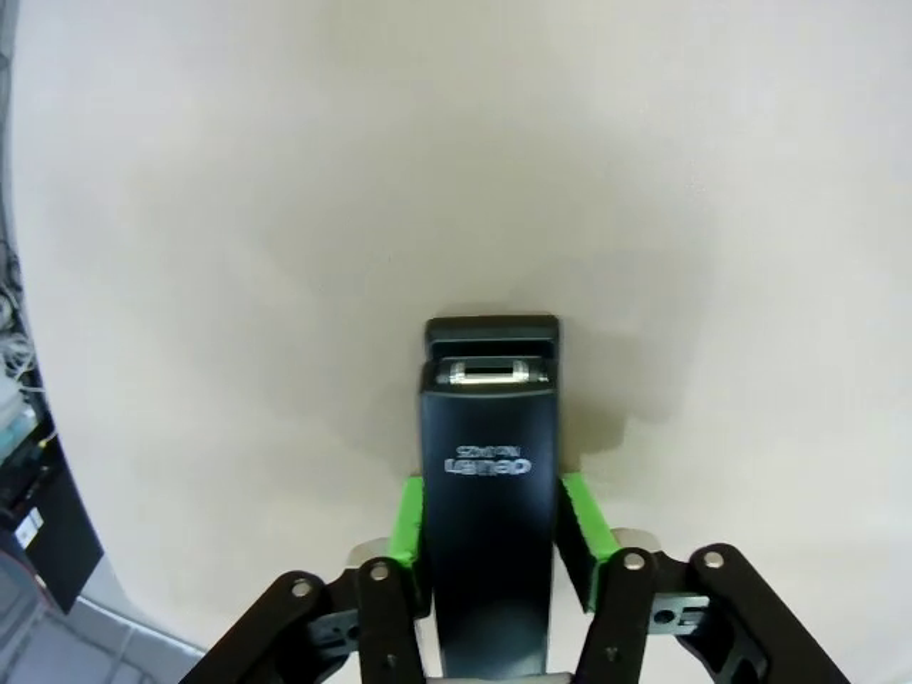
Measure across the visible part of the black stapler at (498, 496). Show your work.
Real size ≈ 2.7 cm
Opposite edges: (425, 495), (556, 497)
Size in pixels = √((556 - 425)² + (497 - 495)²) = 131 px
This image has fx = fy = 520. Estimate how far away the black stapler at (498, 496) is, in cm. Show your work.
Distance = focal length · real size / size in pixels = 520 · 2.7 / 131 = 10.7 cm
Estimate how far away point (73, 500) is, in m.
1.273
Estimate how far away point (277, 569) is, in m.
0.193
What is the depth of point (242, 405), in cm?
15.1
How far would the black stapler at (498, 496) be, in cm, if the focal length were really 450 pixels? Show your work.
Distance = focal length · real size / size in pixels = 450 · 2.7 / 131 = 9.3 cm
